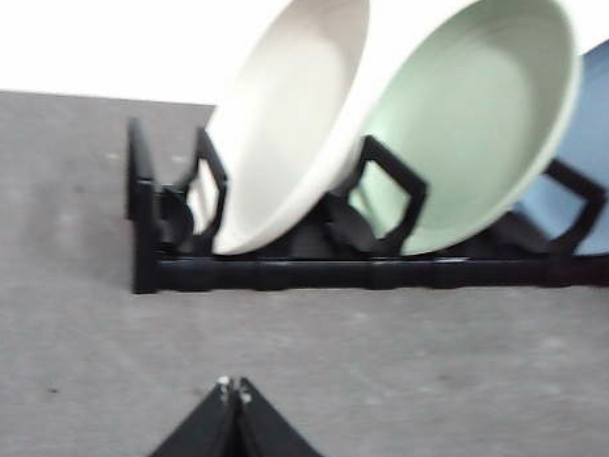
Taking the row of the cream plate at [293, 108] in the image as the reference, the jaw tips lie below it.
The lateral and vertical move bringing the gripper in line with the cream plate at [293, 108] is 4 centimeters to the right and 4 centimeters up.
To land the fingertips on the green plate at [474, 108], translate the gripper 18 centimeters to the right, 3 centimeters up and 34 centimeters forward.
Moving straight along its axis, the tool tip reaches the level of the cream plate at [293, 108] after 32 centimeters.
